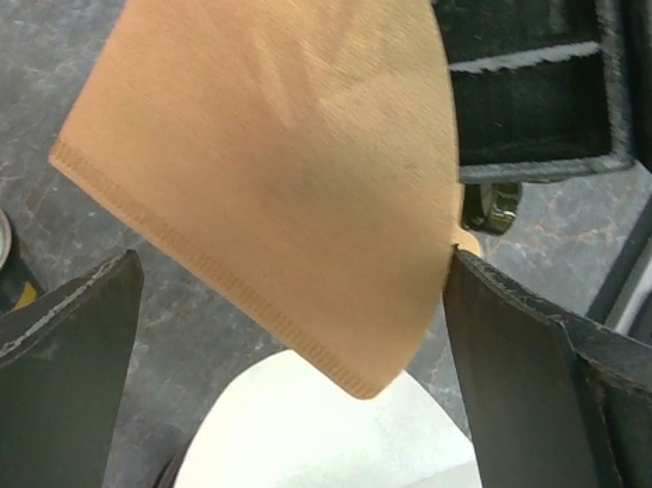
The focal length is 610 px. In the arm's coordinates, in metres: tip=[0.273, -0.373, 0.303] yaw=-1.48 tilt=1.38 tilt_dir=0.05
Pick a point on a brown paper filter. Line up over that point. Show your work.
Brown paper filter: at (258, 133)
Spot straight below the gripper: (292, 265)
Gap right in the picture ≈ -0.013 m
Gap up in the picture ≈ 0.024 m
Picture right, in the arm's axes = (cos(yaw), sin(yaw)) = (cos(-1.48), sin(-1.48)) = (0.091, -0.996)
Picture up, in the arm's axes = (-sin(yaw), cos(yaw)) = (0.996, 0.091)
Move = gap right × picture right + gap up × picture up = -0.013 × (0.091, -0.996) + 0.024 × (0.996, 0.091) = (0.023, 0.015) m
Goal = tip + move = (0.273, -0.373) + (0.023, 0.015) = (0.296, -0.358) m
Length of the move = √(0.023² + 0.015²) = 0.027 m
Already lined up (within 0.02 m)? 0.027 ≥ 0.02, so no
